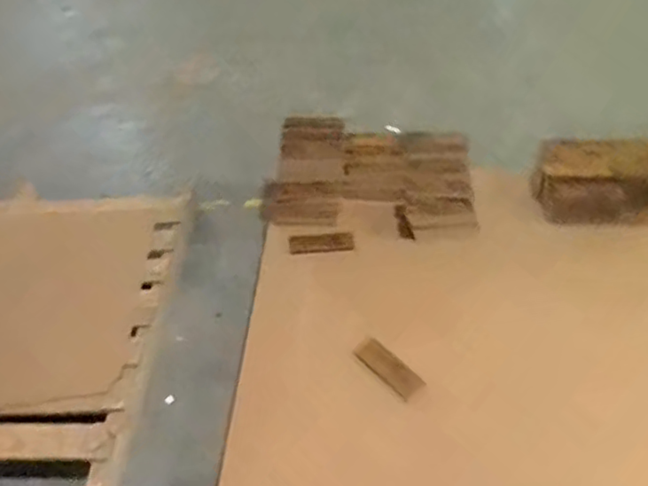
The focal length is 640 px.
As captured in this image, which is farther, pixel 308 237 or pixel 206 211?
pixel 206 211

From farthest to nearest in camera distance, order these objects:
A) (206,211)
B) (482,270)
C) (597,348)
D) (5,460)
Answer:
(206,211) > (482,270) > (597,348) > (5,460)

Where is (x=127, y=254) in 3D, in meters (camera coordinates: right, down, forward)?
(-0.518, 0.031, 1.695)

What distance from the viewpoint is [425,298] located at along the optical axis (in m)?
1.748

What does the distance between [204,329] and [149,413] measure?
11.44 inches

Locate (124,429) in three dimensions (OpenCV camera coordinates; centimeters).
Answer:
(-42.4, 39.7, 137.0)

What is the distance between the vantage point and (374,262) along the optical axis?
5.674 feet

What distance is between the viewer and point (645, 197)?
1.737 meters

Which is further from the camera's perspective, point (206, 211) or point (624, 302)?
point (206, 211)

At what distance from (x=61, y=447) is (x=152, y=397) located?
0.221 m

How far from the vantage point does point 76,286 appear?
1625 mm

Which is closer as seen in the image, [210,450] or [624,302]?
[210,450]

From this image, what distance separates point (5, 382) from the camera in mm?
1518

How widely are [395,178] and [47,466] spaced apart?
110.7cm

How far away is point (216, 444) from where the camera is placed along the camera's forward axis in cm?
148.7

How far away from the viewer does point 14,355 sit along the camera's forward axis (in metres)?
1.529

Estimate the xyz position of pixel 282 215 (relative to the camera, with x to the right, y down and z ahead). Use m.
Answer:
(-0.113, -0.076, 1.744)

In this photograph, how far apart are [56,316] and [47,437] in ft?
1.056

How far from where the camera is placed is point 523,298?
1.758m

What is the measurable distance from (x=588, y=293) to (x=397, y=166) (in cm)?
61.2

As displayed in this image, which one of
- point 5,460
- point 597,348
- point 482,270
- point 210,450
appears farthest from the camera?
point 482,270

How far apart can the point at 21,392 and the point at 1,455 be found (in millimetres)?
213

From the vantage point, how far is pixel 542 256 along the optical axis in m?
1.789
